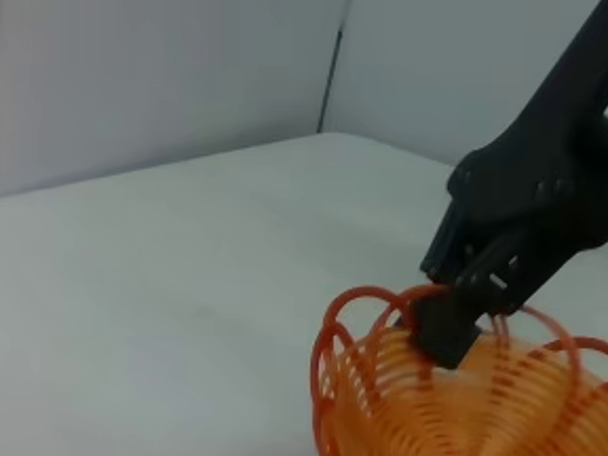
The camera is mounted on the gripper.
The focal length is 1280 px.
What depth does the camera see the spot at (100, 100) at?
Around 0.710 m.
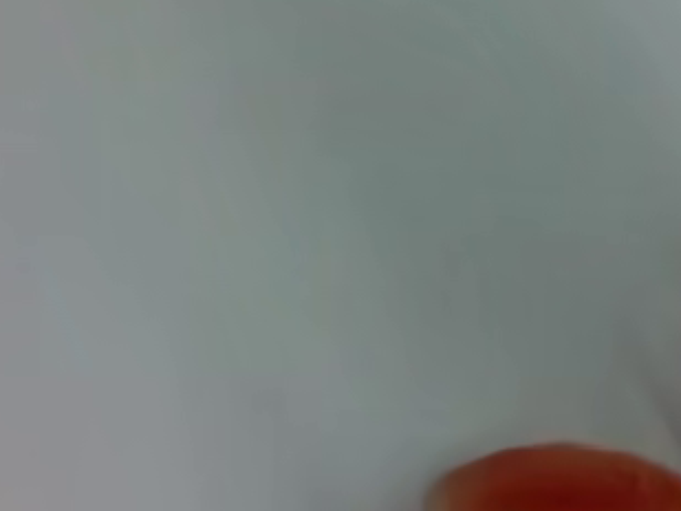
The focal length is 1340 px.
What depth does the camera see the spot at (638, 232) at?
Around 0.337 m.
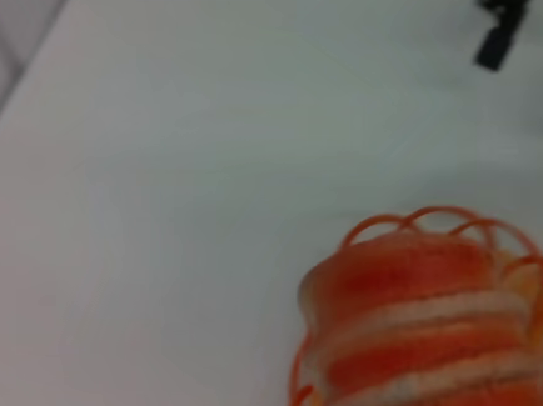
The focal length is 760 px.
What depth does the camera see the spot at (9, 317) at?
Around 0.415 m.
